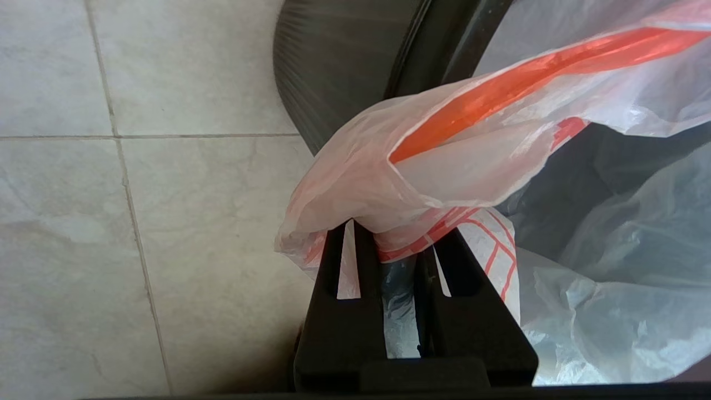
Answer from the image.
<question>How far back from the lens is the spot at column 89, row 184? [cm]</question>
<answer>31.9 cm</answer>
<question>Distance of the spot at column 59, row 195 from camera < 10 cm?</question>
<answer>No</answer>
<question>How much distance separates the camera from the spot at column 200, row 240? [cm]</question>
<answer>38.5 cm</answer>
